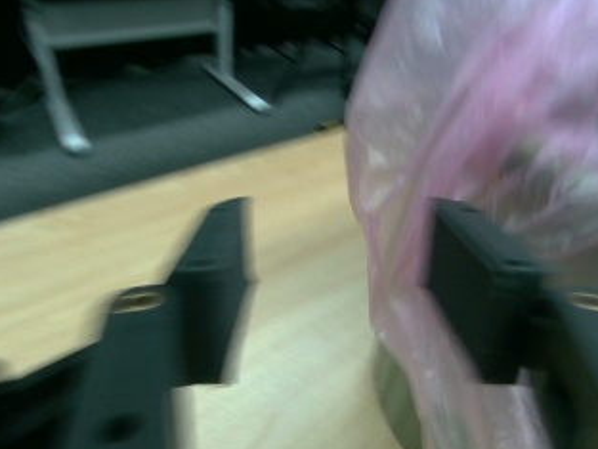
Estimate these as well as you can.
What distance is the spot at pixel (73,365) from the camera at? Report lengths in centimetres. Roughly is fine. Its depth is about 7 cm.
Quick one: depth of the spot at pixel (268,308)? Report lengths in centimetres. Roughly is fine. The depth is 30 cm.
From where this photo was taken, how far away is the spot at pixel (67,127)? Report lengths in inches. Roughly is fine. Approximately 61 in.
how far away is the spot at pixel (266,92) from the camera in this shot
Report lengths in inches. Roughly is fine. 79 in.
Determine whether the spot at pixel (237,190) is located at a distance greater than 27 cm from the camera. Yes.
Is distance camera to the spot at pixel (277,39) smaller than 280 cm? Yes.
